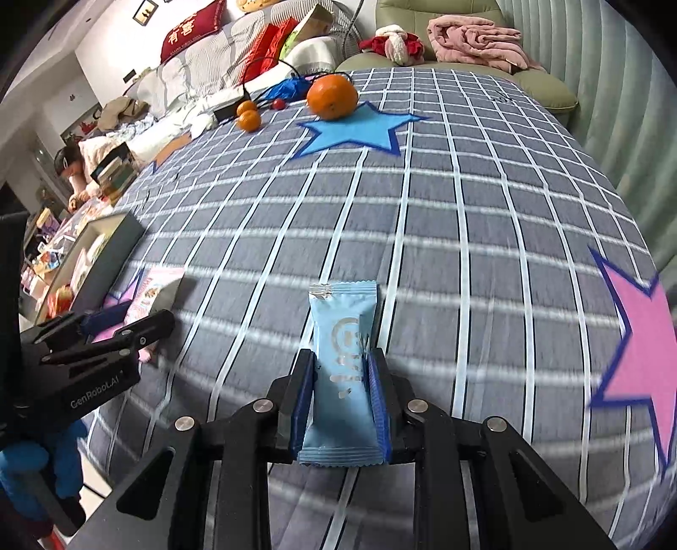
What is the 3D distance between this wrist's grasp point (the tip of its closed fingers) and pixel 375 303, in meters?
0.035

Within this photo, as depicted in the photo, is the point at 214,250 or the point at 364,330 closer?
the point at 364,330

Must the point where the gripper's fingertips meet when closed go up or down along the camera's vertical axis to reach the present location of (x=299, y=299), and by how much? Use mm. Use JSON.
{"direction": "up", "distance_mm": 30}

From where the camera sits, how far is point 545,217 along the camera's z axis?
0.149 m

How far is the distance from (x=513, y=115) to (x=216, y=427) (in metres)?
0.434

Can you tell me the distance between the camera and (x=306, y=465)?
0.100m

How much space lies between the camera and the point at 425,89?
312mm

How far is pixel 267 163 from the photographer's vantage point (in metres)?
0.251

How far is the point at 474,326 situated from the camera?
0.408ft

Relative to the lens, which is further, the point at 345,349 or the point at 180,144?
the point at 180,144

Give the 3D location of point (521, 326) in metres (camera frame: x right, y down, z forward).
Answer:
(0.099, 0.021, 0.117)

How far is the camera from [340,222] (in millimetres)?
179

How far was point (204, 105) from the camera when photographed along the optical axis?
1.036 meters

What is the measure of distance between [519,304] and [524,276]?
0.067 ft

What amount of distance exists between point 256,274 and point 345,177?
11.1cm

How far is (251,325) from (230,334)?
0.016m

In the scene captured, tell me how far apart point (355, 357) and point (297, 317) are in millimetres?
48

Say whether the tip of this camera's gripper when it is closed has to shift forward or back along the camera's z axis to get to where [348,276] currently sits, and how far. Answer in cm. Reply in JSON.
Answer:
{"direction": "forward", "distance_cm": 2.6}

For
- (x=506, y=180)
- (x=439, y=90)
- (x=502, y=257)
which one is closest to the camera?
(x=502, y=257)

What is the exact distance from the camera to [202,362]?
0.144 m

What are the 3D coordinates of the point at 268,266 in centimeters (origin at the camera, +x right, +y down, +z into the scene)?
(-4.9, -1.5, 17.3)

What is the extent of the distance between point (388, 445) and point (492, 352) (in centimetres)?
8.3

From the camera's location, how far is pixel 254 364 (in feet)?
0.453

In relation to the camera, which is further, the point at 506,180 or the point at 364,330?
the point at 506,180

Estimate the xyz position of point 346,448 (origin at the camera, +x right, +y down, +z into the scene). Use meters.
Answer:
(0.002, 0.066, 0.093)

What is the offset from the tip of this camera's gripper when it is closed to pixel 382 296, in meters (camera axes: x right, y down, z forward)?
(0.022, -0.032, 0.015)

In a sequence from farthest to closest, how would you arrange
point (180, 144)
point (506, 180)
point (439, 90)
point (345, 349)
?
1. point (180, 144)
2. point (439, 90)
3. point (506, 180)
4. point (345, 349)
